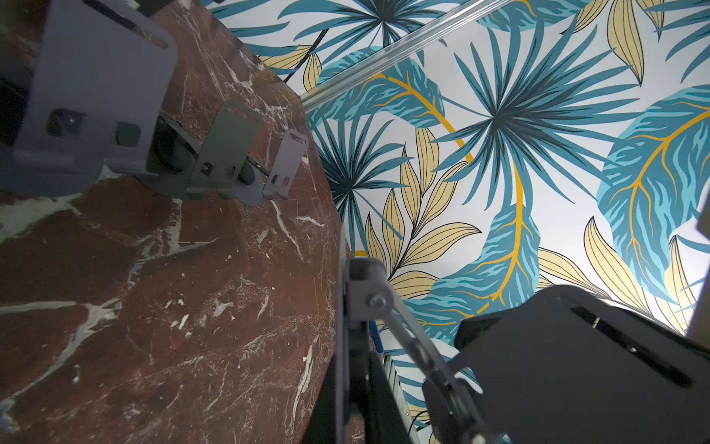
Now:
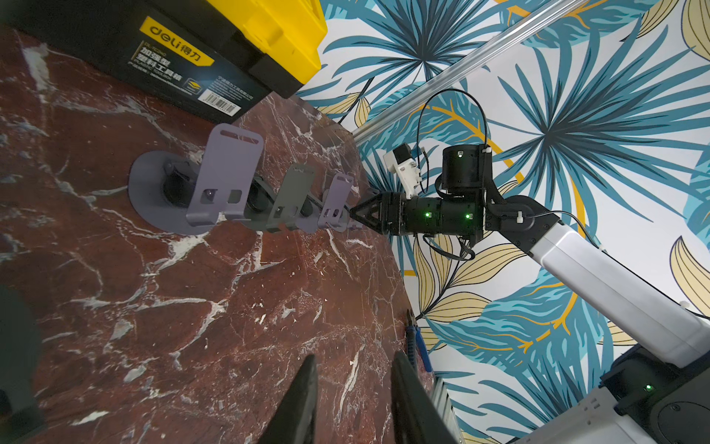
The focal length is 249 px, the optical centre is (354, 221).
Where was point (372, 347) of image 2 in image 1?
[327, 337]
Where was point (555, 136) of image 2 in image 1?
[502, 120]
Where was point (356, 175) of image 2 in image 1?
[305, 144]
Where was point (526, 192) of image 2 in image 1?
[474, 173]
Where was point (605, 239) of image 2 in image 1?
[536, 219]
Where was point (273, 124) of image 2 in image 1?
[197, 58]
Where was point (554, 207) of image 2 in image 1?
[498, 187]
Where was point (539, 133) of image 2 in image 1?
[489, 115]
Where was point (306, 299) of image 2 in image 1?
[247, 289]
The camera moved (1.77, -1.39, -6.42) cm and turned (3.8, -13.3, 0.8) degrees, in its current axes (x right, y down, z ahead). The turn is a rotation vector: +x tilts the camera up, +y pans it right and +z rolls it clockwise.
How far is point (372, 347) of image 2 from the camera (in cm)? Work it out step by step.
Same point in image 1: (327, 337)
Lens distortion: small, but non-square pixels can throw off triangulation
Estimated depth ≈ 46.2 cm
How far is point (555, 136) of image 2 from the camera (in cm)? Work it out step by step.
Same point in image 1: (502, 120)
Lens distortion: small
With the camera's turn undone = (502, 120) rotated by (-3.8, 13.3, -0.8) degrees = (587, 119)
Disparity in x = 587 − 555 = 32 px
Pixels from centre = 587 − 354 = 233 px
Depth = (focal length × move right − pixels from centre × move ahead) / disparity = (249 × 1.77 − 233 × (-6.42)) / 32 = (440.73 − (-1495.86)) / 32 = 1936.59 / 32 = 60.5 cm
